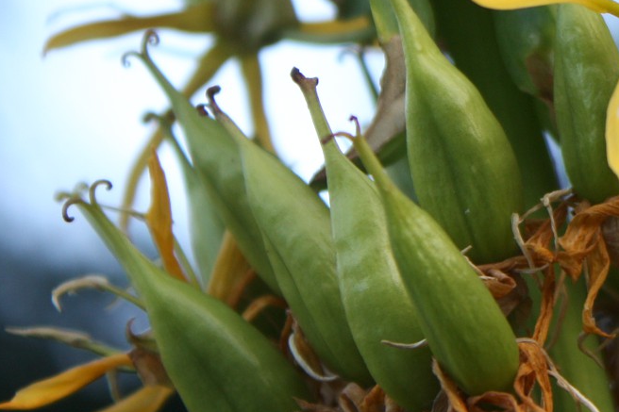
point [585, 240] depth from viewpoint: 0.211 m
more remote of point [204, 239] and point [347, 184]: Point [204, 239]
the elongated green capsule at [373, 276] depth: 0.200 m
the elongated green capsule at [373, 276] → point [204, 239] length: 0.056 m
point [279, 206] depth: 0.214 m
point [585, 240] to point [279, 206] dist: 0.034 m
